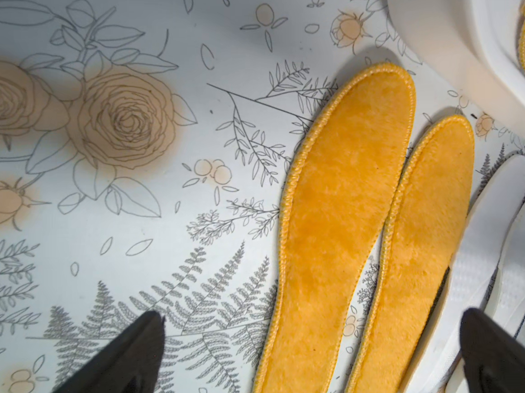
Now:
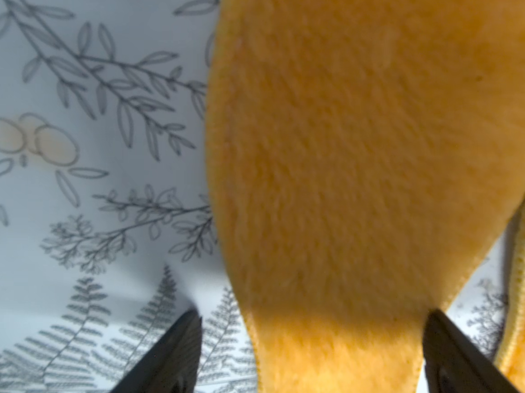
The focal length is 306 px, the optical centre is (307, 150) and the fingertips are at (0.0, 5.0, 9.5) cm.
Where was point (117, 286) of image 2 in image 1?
[213, 253]
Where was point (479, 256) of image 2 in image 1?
[371, 239]
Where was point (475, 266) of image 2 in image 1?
[370, 244]
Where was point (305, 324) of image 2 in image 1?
[307, 271]
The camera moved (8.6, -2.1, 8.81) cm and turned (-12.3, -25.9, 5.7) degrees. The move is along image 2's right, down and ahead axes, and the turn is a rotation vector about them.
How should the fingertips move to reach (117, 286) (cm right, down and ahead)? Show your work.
In image 1: (213, 253)
Lens distortion: small
Corrected for the turn = (213, 253) rotated by (12.3, 25.9, -5.7) degrees = (363, 183)
Parallax in x = 363 - 117 = 246 px
Pixels from centre = 363 - 307 = 56 px
Depth = (focal length × move right - pixels from centre × move ahead) / parallax = (306 × 8.6 - 56 × 8.81) / 246 = (2631.6 - 493.36) / 246 = 2138.24 / 246 = 8.7 cm
Right of the camera ≈ -5.4 cm
Down from the camera ≈ 3.6 cm
Offset = (right, down, depth) - fingertips = (-5.4, 3.6, 8.7) - (0.0, 5.0, 9.5) = (-5.4, -1.4, -0.8) cm
Between the fingers? no
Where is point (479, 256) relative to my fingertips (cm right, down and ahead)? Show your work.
In image 1: (371, 239)
Lens distortion: small, but non-square pixels can throw off triangulation
Estimated depth ≈ 8.1 cm
Right of the camera ≈ 4.5 cm
Down from the camera ≈ 2.6 cm
Offset = (right, down, depth) - fingertips = (4.5, 2.6, 8.1) - (0.0, 5.0, 9.5) = (4.5, -2.4, -1.4) cm
Between the fingers? no
